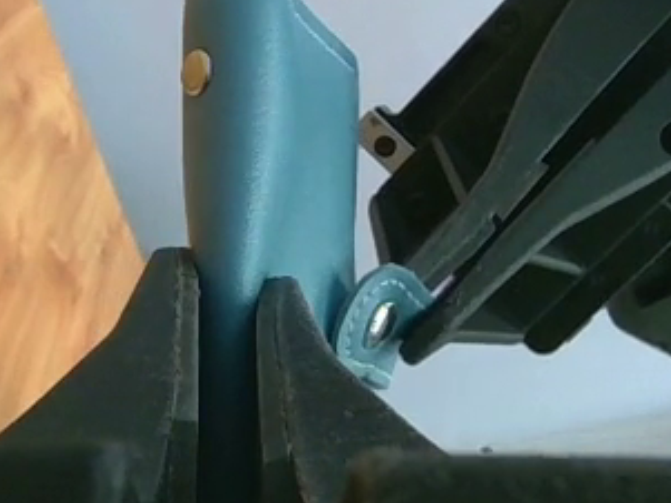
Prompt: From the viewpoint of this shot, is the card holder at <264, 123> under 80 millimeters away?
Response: Nope.

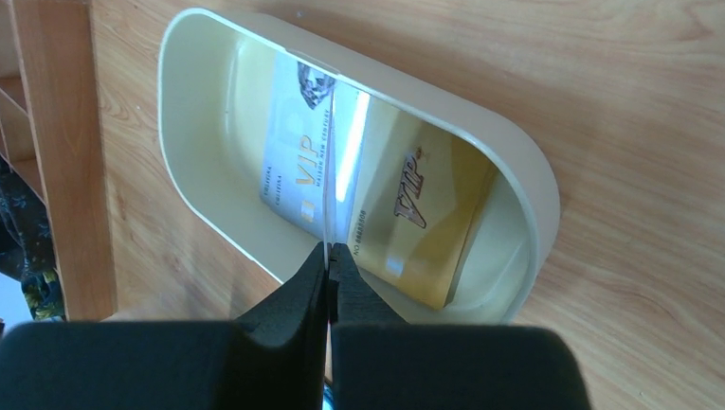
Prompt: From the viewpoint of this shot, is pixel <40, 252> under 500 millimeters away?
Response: Yep.

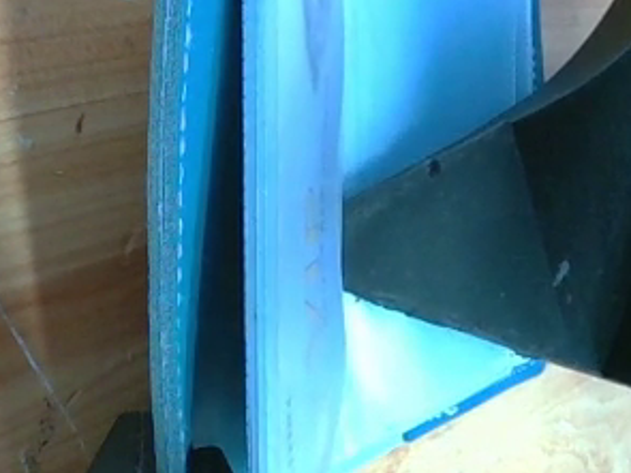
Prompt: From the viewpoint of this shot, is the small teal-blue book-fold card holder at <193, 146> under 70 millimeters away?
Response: Nope.

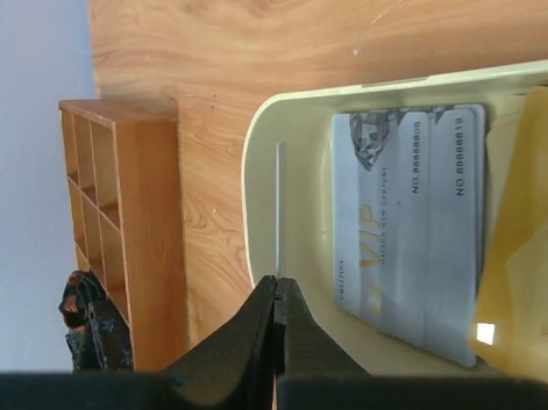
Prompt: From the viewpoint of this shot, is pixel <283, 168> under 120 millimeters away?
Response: Nope.

